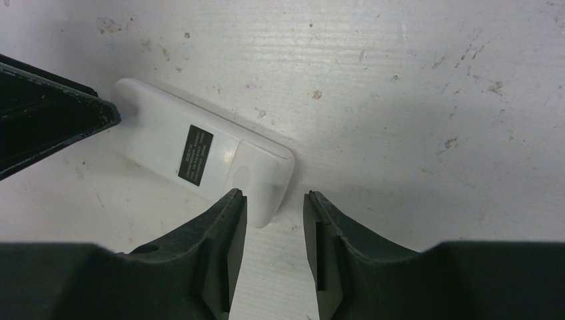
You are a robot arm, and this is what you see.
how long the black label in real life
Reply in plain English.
Maybe 1.4 inches.
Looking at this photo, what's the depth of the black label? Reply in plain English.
Roughly 7.1 inches from the viewpoint.
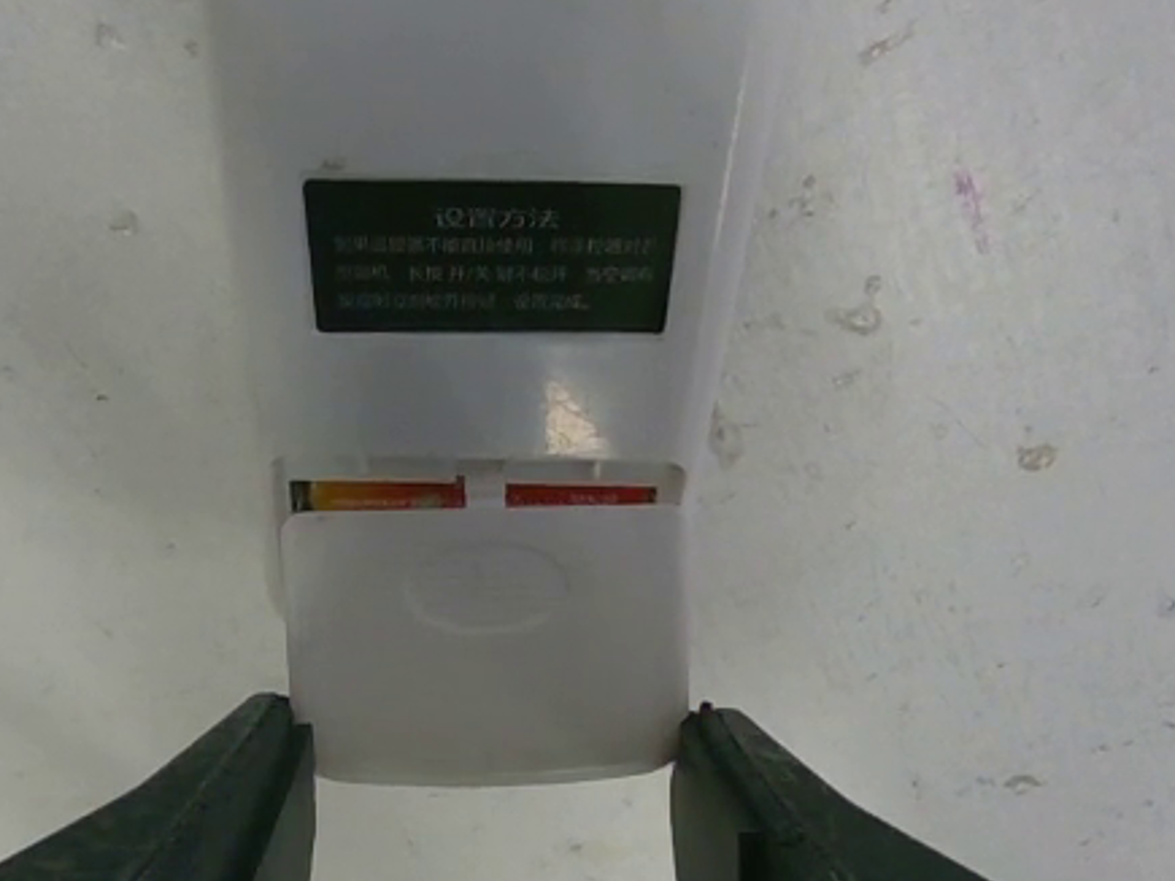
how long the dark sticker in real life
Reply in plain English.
Maybe 1.4 inches.
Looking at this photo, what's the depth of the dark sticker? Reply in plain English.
Roughly 4.6 inches from the viewpoint.
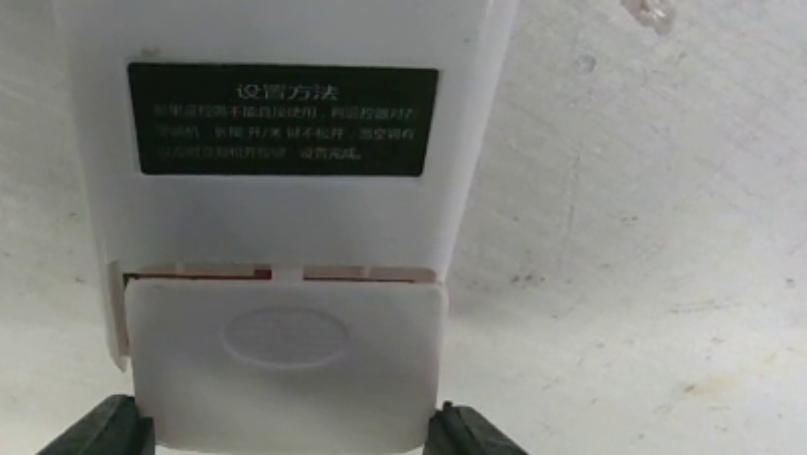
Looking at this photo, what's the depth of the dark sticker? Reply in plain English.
Roughly 4.3 inches from the viewpoint.
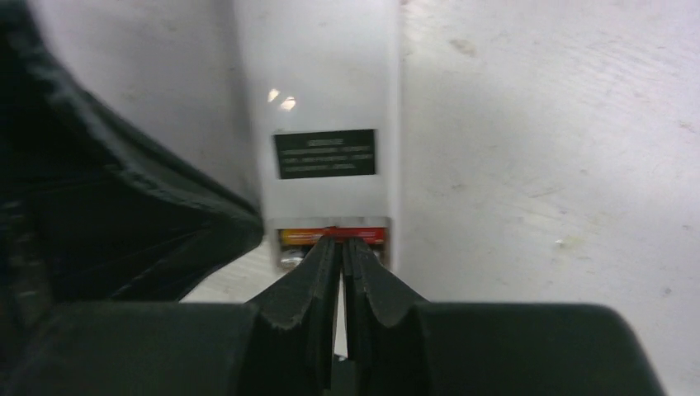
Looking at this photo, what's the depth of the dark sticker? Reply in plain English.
Roughly 5.2 inches from the viewpoint.
